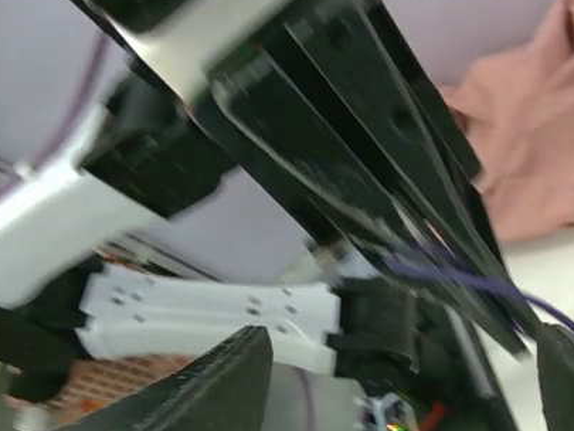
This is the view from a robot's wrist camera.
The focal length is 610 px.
point (x=166, y=4) vs point (x=116, y=369) nearer - Point (x=166, y=4).
direct distance point (x=186, y=104)–point (x=252, y=304) - 31.7 cm.
depth reading for point (x=133, y=326) - 49.2 cm.
line length point (x=133, y=326) to point (x=116, y=369) - 43.0 cm.
point (x=217, y=26) / point (x=200, y=193) distance - 14.9 cm.
